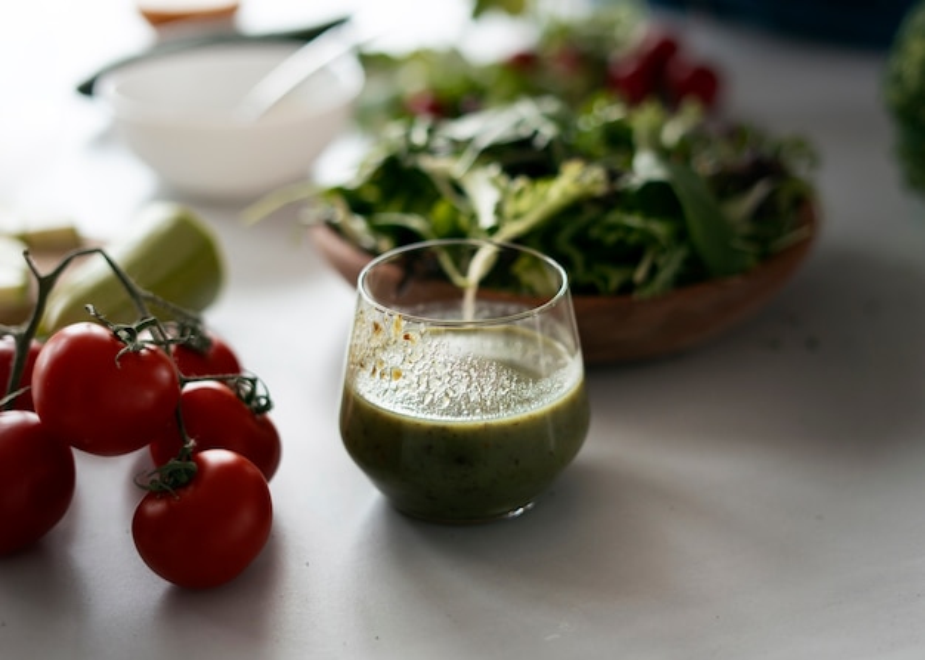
**Question:** How far from the camera would you say the cherry tomato located at 104,390 is?
**Answer:** 64.2 cm

**Question:** For a two-finger grasp, how wide is the glass of green smoothie located at 464,378?
**Answer:** 8.6 cm

**Question:** open gripper how much for the cherry tomato located at 104,390?
**Answer:** 5.2 cm

**Question:** Depth estimate for the glass of green smoothie located at 464,378, please.
**Answer:** 66.1 cm

**Question:** What is the true length of the white bowl located at 209,124, not its size in pixels?
**Answer:** 12.4 cm

**Question:** Say which is more distant from the camera: the white bowl located at 209,124 or the wooden bowl located at 633,313.
**Answer:** the white bowl

